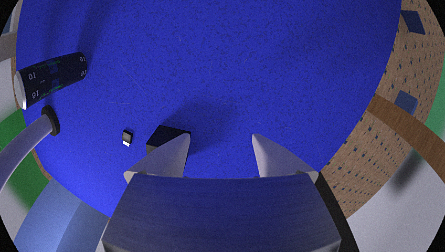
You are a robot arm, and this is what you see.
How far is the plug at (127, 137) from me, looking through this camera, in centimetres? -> About 22.6 centimetres.
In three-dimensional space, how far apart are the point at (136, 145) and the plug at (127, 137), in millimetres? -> I'd say 26 millimetres.
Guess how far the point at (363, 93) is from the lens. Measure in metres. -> It's about 0.185 metres away.
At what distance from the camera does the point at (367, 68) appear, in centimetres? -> 16.0 centimetres.
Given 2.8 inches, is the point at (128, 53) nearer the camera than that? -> Nope
